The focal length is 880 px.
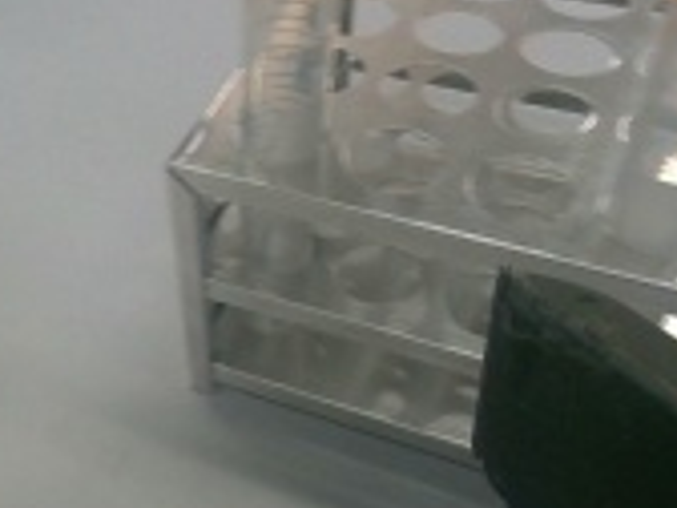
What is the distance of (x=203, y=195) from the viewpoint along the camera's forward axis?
0.179 metres

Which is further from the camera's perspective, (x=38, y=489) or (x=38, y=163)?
(x=38, y=163)

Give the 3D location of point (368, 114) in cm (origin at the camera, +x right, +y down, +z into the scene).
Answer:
(0.5, -2.7, 18.4)

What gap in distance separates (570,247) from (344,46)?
0.235 feet

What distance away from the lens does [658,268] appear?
0.159 metres

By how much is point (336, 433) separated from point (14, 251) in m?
0.114

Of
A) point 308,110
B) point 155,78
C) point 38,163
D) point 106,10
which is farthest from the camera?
point 106,10

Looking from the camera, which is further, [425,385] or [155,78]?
[155,78]

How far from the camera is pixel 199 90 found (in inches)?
12.52

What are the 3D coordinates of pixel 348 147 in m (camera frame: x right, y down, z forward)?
(0.001, -0.021, 0.178)

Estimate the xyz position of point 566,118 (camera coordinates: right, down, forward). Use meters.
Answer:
(0.043, -0.026, 0.190)

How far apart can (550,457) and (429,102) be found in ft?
0.353

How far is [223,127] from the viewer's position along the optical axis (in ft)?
0.604

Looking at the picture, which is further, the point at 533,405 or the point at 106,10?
the point at 106,10

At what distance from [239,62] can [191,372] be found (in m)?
0.152

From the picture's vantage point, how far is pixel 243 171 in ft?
0.574

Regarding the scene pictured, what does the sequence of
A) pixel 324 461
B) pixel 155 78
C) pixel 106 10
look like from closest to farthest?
pixel 324 461
pixel 155 78
pixel 106 10

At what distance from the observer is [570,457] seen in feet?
0.299

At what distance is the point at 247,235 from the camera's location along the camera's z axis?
0.192 meters

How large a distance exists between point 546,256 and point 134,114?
188mm

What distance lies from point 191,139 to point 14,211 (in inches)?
4.54

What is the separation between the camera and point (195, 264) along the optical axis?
19.0 cm

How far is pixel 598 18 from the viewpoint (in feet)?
0.744
